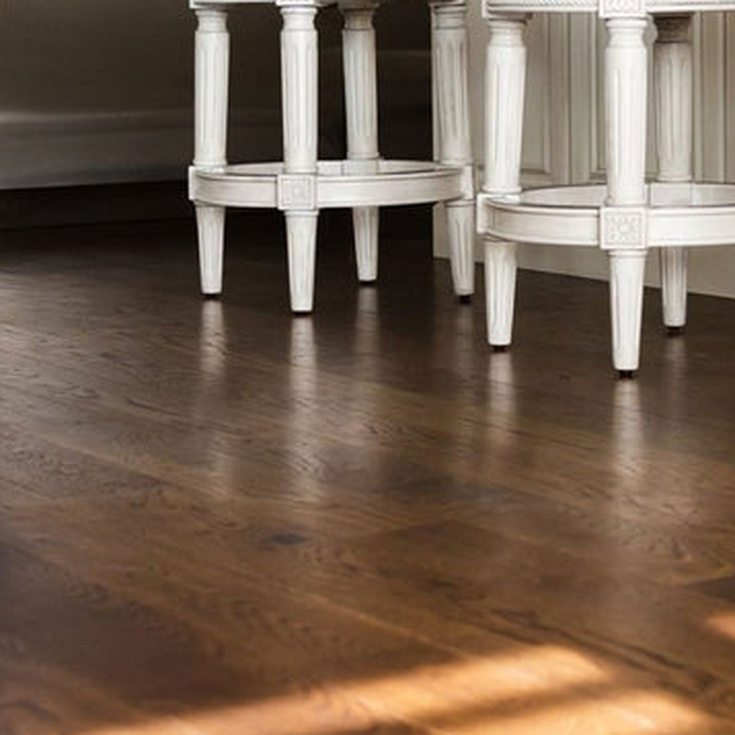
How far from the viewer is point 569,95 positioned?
3369 mm

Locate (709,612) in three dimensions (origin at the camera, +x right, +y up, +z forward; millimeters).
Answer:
(232, -166, 1463)

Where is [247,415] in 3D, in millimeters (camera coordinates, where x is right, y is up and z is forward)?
(-124, -49, 2226)

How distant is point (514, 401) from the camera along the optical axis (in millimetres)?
2285

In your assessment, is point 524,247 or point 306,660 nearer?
point 306,660

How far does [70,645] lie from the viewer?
1420mm

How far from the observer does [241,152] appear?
476cm

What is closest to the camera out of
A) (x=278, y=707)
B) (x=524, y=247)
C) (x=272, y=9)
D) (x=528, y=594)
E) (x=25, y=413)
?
(x=278, y=707)

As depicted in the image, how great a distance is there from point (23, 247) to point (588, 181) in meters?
1.24

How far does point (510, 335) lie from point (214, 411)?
21.7 inches

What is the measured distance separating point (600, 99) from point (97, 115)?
63.5 inches

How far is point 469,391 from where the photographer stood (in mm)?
2354

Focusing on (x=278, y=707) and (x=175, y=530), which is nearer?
(x=278, y=707)

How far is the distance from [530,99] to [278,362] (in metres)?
1.04

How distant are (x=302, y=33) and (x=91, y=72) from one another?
1.71 metres

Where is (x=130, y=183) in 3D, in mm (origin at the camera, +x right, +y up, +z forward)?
(-515, 399, 4668)

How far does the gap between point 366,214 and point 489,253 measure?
72 centimetres

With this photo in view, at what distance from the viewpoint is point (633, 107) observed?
2424mm

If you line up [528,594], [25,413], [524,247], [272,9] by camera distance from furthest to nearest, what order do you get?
[272,9] → [524,247] → [25,413] → [528,594]

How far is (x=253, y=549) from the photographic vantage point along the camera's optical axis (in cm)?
166

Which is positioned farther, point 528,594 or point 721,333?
point 721,333

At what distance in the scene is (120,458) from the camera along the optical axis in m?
2.02

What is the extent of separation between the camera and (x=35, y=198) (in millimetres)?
4609
